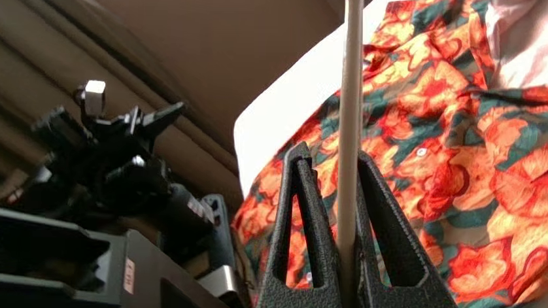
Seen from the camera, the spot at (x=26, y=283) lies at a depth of 34.1cm.
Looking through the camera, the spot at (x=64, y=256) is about 43.0cm away.
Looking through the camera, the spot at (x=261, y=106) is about 89.8cm away.
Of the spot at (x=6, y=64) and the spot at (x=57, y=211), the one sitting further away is the spot at (x=6, y=64).
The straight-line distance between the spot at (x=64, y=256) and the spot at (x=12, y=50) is 125.6cm.
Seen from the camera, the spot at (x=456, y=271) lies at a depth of 40.2cm.
